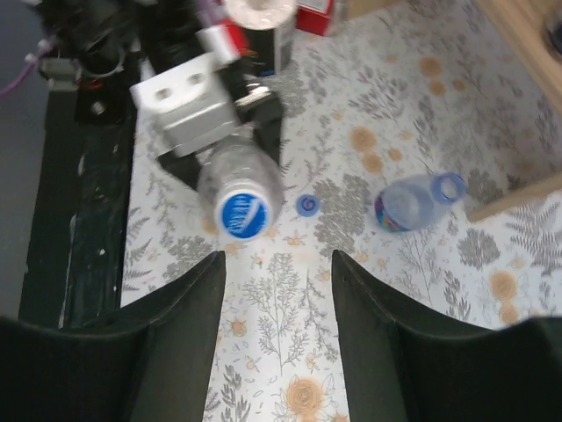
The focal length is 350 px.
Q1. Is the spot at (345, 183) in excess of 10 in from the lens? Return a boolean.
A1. true

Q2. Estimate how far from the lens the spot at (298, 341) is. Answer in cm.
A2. ~44.4 cm

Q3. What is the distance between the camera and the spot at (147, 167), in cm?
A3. ~49.0 cm

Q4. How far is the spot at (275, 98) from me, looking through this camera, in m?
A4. ~0.244 m

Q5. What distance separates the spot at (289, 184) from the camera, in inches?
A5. ~19.6 in

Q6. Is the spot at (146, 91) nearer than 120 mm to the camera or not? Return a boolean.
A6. false

